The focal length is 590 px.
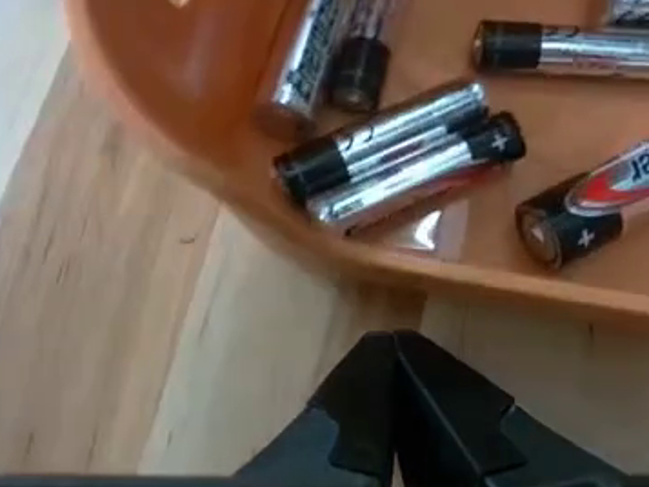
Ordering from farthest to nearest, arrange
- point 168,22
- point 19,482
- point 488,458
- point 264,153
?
point 264,153 > point 168,22 > point 488,458 > point 19,482

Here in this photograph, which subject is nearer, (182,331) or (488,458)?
(488,458)

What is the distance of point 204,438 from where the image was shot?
10.5 centimetres

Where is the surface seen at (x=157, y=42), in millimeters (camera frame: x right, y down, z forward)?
(-29, -35, 103)

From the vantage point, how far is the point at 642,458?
10.5cm

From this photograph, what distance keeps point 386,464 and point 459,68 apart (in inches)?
3.84

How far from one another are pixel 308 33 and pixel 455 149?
0.040 meters

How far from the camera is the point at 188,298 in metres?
0.113

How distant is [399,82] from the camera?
0.132 metres

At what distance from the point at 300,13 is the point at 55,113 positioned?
5.6cm

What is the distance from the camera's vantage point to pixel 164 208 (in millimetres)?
118

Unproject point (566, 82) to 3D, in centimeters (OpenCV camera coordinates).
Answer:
(5.4, -3.6, 13.0)

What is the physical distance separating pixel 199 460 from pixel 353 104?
3.05 inches

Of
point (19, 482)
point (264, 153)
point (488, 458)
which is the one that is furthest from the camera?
point (264, 153)

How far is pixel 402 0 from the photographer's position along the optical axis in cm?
13.5

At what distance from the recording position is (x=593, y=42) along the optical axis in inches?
4.94

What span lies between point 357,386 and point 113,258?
0.060 meters

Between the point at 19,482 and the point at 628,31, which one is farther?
the point at 628,31

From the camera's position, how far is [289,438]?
0.065 metres

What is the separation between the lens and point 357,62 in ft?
0.418

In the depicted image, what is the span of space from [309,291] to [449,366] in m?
0.035

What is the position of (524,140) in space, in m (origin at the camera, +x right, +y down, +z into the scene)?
(0.043, -0.022, 0.126)

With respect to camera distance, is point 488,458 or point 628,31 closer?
point 488,458
